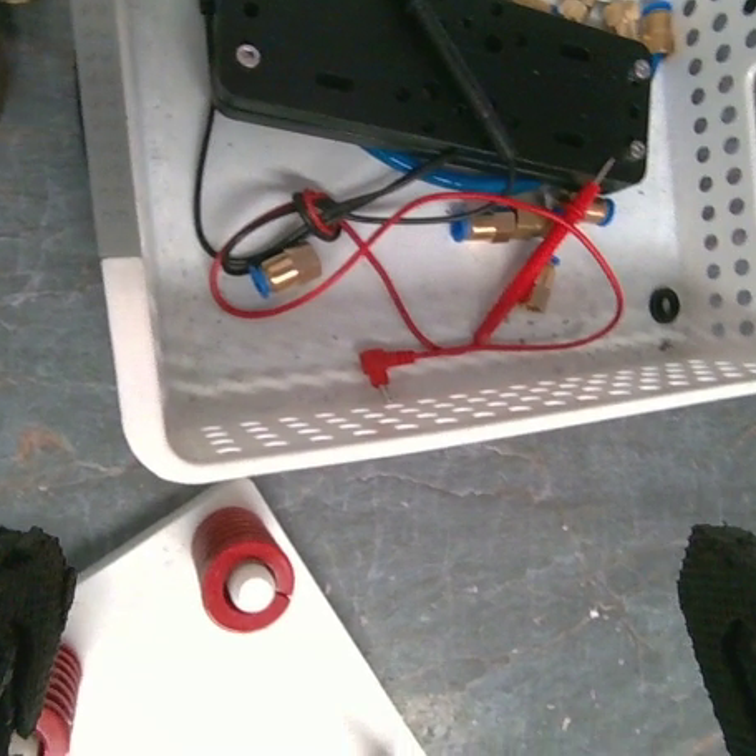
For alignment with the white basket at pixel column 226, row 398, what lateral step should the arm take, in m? Left by 0.068 m
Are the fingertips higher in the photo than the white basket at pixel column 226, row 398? No
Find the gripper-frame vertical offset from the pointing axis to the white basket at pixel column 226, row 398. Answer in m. Down by 0.051 m
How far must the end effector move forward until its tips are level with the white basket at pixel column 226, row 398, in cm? 16.6 cm
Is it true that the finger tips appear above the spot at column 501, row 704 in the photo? Yes
